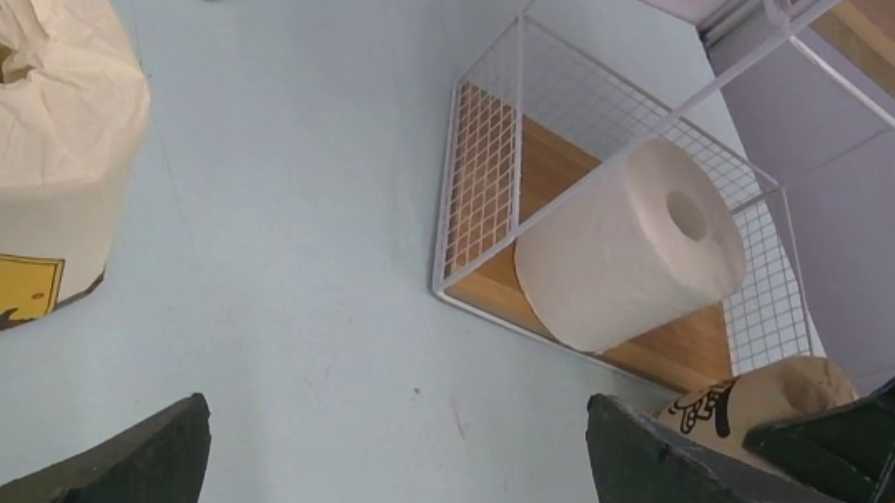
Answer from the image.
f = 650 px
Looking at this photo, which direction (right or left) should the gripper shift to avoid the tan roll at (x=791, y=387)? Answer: left
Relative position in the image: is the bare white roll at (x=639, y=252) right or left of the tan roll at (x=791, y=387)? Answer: left
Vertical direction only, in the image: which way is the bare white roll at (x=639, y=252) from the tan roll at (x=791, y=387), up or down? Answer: up
